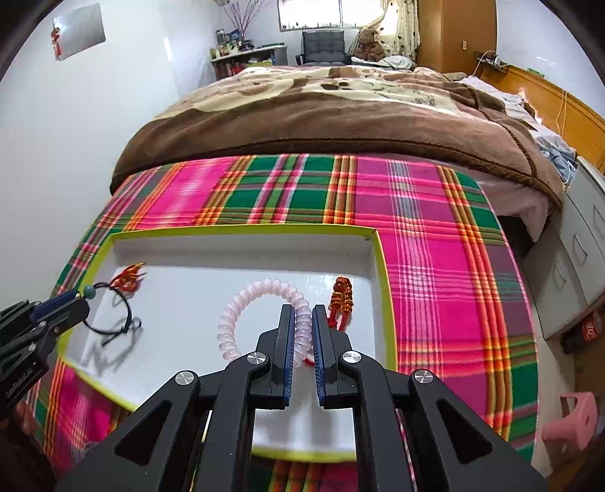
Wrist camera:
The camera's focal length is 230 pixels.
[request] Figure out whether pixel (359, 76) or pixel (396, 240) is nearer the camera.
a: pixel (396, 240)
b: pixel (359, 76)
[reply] a
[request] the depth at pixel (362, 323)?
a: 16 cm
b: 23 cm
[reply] a
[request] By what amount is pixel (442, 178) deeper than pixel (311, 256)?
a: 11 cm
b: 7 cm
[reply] b
